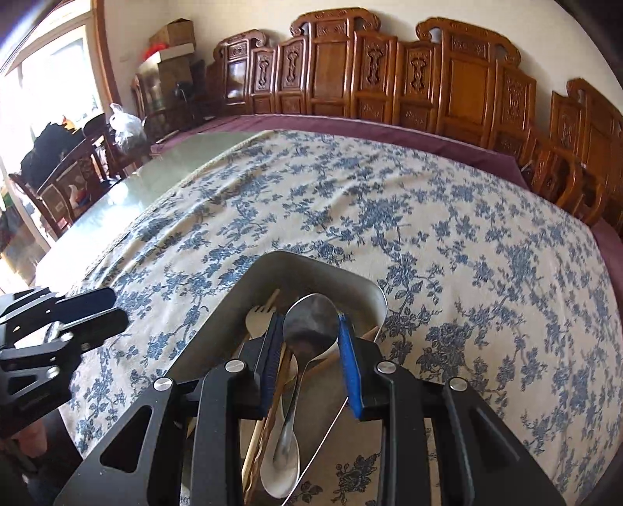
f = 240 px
1. How much more depth does the spot at (284,116) have than the spot at (425,295)?
a: 0.94 m
b: 1.60 m
c: 4.61 m
d: 2.72 m
a
2. How much more depth does the spot at (125,254) have than the spot at (141,340)?
a: 0.32 m
b: 0.18 m
c: 0.06 m
d: 0.10 m
d
3. How much more depth does the spot at (404,146) have than the spot at (328,222)?
a: 0.45 m
b: 0.29 m
c: 1.03 m
d: 0.68 m
a
4. what is distance of the spot at (362,141) to the camera
a: 0.33 m
b: 0.53 m
b
5. For the log: distance between the spot at (404,146) and the spot at (362,141)?
a: 0.17 m
b: 1.63 m
c: 0.76 m
d: 0.36 m
d
6. Let me check the distance from the spot at (425,295) to the spot at (125,254).
a: 0.23 m
b: 0.06 m
c: 0.12 m
d: 0.45 m
d
7. What distance separates the spot at (284,116) from the spot at (141,340)?
a: 1.95 m
b: 0.91 m
c: 0.62 m
d: 1.33 m
d
